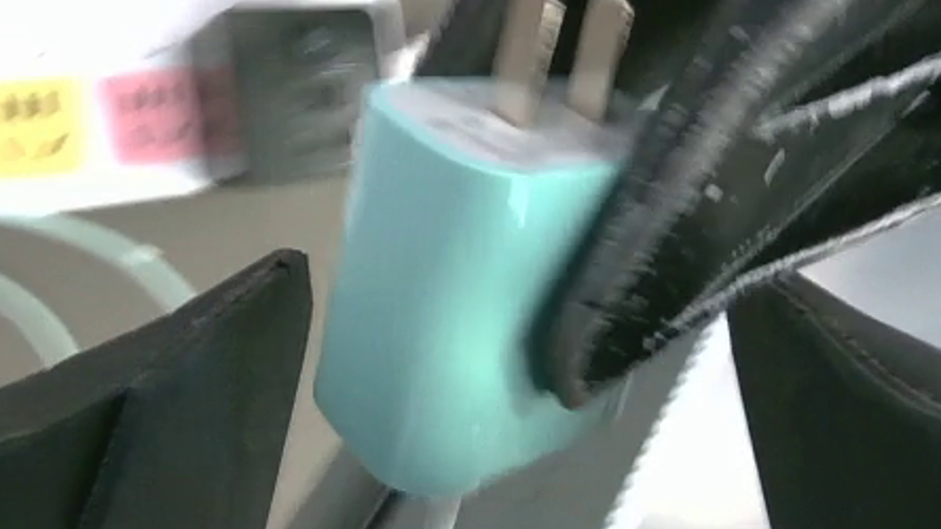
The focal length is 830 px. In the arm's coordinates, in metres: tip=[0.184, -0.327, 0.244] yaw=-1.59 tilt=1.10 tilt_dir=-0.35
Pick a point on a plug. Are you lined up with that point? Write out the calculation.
Plug: pixel (447, 267)
Where the gripper would land if it went straight down: (221, 270)
Offset right in the image ~ -0.041 m (measured in the arm's xy plane; from this camera angle, the point appears right of the landing spot)
Offset up in the image ~ -0.001 m
Image right, in the arm's axes = (cos(yaw), sin(yaw)) = (cos(-1.59), sin(-1.59)) = (-0.019, -1.000)
Image up, in the arm's axes = (-sin(yaw), cos(yaw)) = (1.000, -0.019)
Move = offset right * image right + offset up * image up = -0.041 * (-0.019, -1.000) + (-0.001) * (1.000, -0.019) = (0.000, 0.041) m
New position = tip + move = (0.184, -0.327) + (0.000, 0.041) = (0.184, -0.286) m
Length of the move = sqrt(0.000**2 + 0.041**2) = 0.041 m
Lined up (within 0.02 m)? 0.041 >= 0.02, so no
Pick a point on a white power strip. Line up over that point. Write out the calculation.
White power strip: pixel (77, 108)
Where the gripper would land if it went straight down: (221, 270)
Offset right in the image ~ -0.060 m
Offset up in the image ~ 0.056 m
Image right, in the arm's axes = (cos(yaw), sin(yaw)) = (cos(-1.59), sin(-1.59)) = (-0.019, -1.000)
Image up, in the arm's axes = (-sin(yaw), cos(yaw)) = (1.000, -0.019)
Move = offset right * image right + offset up * image up = -0.060 * (-0.019, -1.000) + 0.056 * (1.000, -0.019) = (0.057, 0.059) m
New position = tip + move = (0.184, -0.327) + (0.057, 0.059) = (0.241, -0.268) m
Length of the move = sqrt(0.057**2 + 0.059**2) = 0.082 m
Already lined up (within 0.02 m)? 0.082 >= 0.02, so no
